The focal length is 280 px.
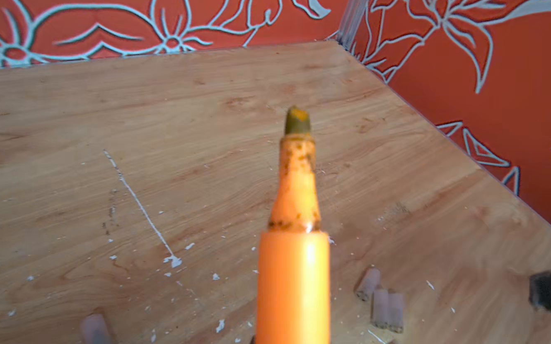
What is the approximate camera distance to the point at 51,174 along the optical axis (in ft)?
1.049

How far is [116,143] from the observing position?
368mm

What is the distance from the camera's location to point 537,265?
0.384m

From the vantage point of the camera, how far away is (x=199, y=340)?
0.243m

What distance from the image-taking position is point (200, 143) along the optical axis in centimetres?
40.0

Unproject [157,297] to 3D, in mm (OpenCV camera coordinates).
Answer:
(-110, 110, 259)

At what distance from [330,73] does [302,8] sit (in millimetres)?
171

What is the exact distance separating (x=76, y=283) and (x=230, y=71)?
399 millimetres

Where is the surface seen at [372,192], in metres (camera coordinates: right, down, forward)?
(0.145, 0.029, 0.410)

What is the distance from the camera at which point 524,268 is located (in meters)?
0.376

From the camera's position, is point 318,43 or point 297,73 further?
point 318,43

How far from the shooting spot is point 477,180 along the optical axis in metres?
0.483

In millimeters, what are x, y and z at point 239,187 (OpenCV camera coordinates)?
(-46, 20, 364)

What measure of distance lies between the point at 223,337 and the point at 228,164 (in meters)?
0.204

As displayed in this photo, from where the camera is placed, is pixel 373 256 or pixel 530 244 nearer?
pixel 373 256

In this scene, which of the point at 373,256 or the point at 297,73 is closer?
the point at 373,256

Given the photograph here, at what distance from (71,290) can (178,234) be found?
102 mm

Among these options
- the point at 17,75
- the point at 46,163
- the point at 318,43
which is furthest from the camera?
the point at 318,43

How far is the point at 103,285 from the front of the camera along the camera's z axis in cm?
25.6

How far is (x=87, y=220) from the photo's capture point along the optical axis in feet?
0.965

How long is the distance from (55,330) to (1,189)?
16.2 cm

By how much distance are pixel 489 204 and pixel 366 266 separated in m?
0.278

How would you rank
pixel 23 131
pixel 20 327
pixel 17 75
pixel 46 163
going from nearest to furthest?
1. pixel 20 327
2. pixel 46 163
3. pixel 23 131
4. pixel 17 75
